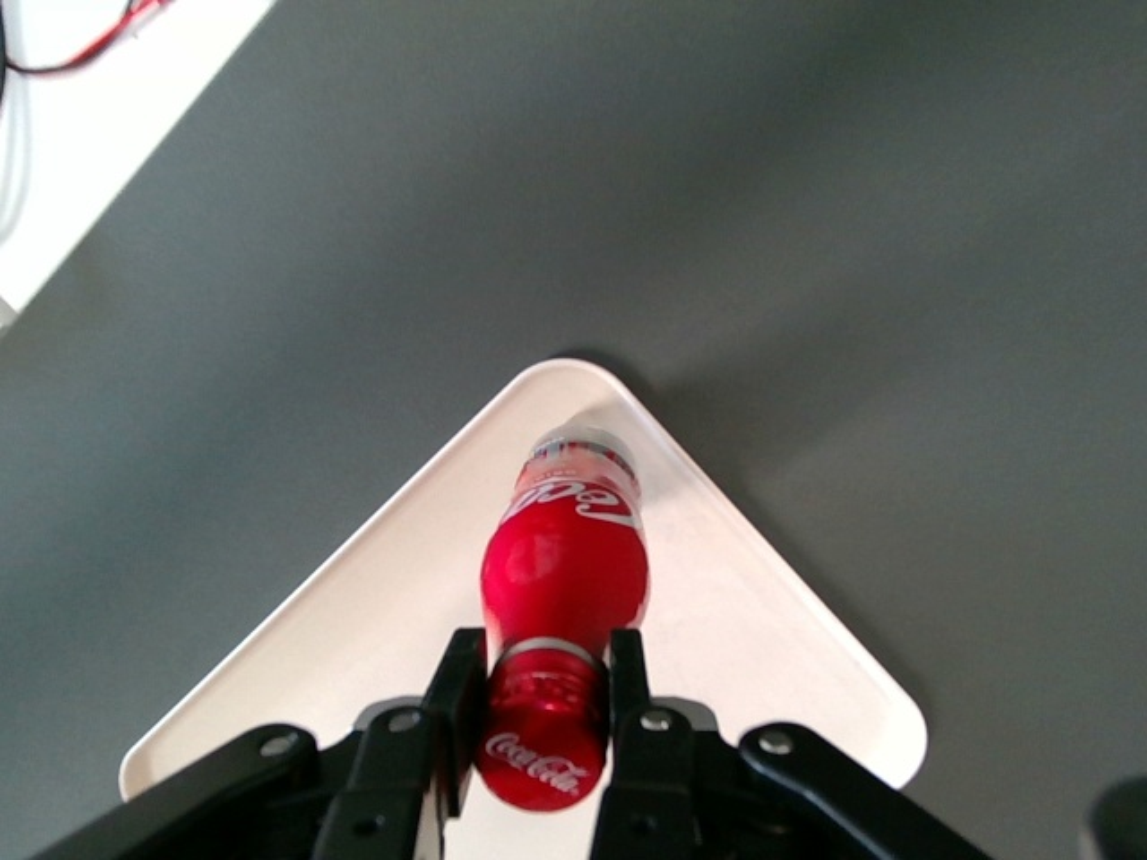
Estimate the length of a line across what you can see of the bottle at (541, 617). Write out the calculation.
Real span ≈ 3.9 cm
Edge pixels: (485, 616), (639, 620)
Span in the image = √((639 − 485)² + (620 − 616)²) = 154 px
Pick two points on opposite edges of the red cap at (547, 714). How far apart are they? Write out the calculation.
Real span ≈ 2.9 cm
Edge pixels: (531, 810), (559, 651)
Span in the image = √((559 − 531)² + (810 − 651)²) = 161 px
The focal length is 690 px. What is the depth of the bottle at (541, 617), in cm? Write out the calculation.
Distance = focal length × real span / span in the image = 690 × 3.9 / 154 = 17.5 cm
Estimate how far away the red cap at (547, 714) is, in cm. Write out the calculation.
Distance = focal length × real span / span in the image = 690 × 2.9 / 161 = 12.4 cm
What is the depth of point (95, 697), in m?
0.39
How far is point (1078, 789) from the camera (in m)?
0.32
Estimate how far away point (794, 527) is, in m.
0.32
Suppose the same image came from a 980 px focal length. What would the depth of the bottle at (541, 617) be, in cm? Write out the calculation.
Distance = focal length × real span / span in the image = 980 × 3.9 / 154 = 24.8 cm
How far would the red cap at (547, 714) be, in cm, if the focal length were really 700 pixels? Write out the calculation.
Distance = focal length × real span / span in the image = 700 × 2.9 / 161 = 12.6 cm
